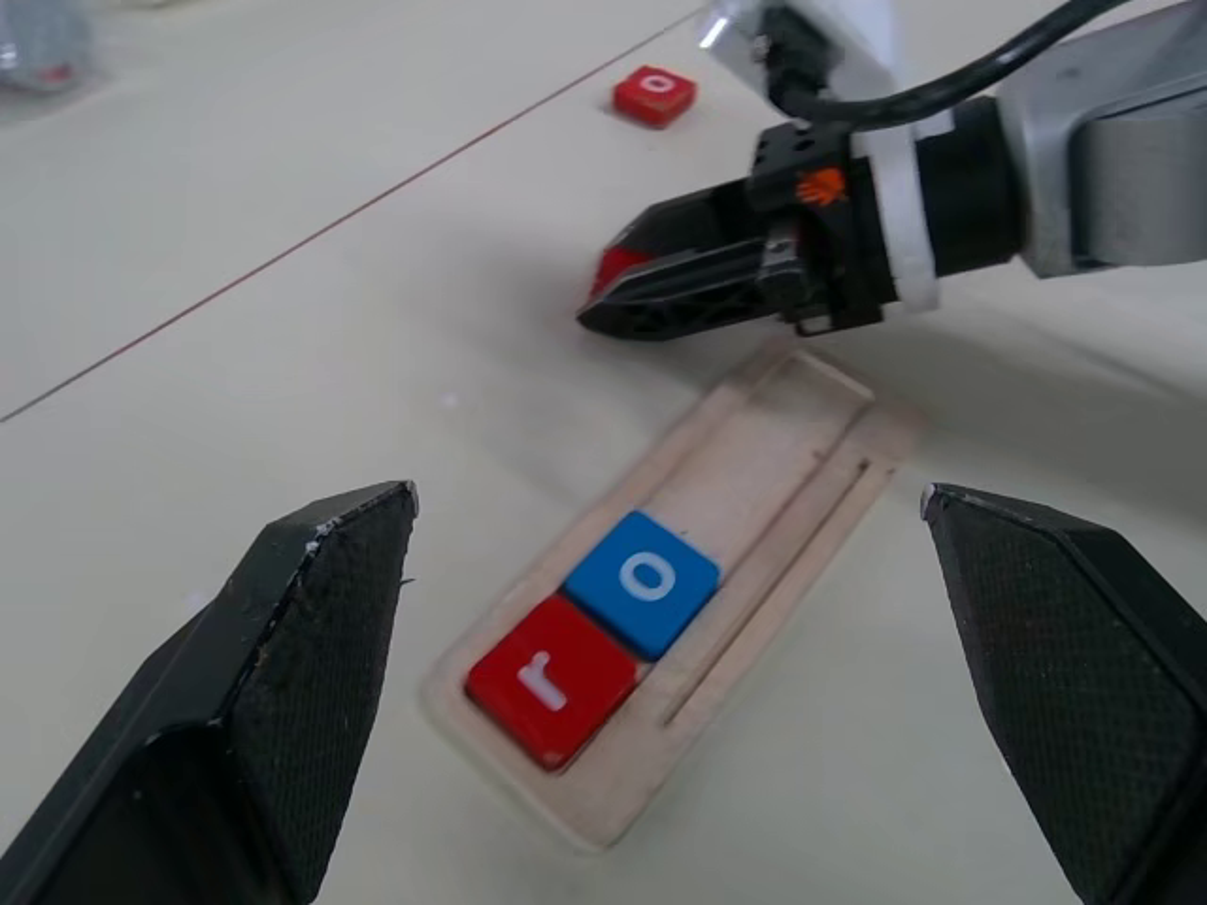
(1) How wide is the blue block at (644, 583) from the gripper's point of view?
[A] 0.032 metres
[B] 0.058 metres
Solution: A
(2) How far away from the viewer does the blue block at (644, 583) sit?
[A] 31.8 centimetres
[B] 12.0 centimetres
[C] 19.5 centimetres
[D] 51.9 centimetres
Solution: C
